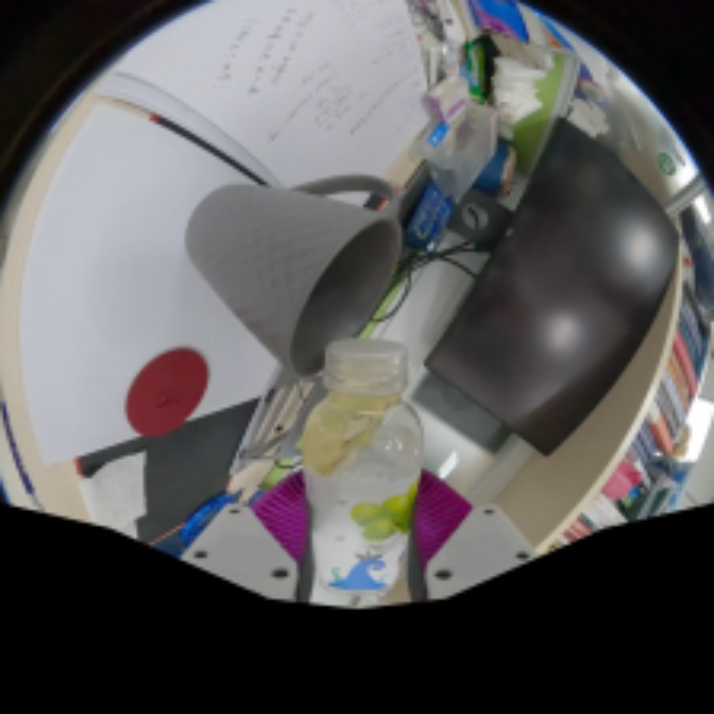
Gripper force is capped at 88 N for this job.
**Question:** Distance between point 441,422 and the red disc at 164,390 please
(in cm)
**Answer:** 50.4

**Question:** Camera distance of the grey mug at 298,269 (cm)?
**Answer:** 8.6

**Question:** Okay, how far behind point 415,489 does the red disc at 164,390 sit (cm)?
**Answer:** 6.8

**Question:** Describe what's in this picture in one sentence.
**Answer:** A gripper with purple pads holds a clear plastic bottle close to a tilted grey mug, above a cluttered desk with a monitor, papers and a red disc.

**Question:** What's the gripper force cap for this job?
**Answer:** The gripper force cap is 88 N.

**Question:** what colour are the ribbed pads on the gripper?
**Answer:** purple-magenta

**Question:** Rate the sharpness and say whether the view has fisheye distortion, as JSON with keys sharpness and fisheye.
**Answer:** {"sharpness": "slightly soft", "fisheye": true}

